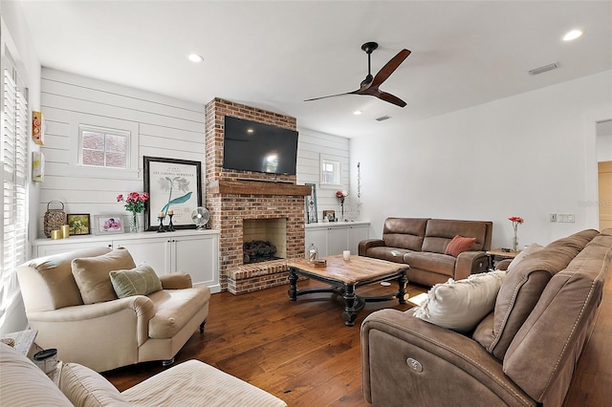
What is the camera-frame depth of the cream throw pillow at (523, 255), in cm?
205.4
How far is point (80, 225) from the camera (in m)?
3.348
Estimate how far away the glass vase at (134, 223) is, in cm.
365.0
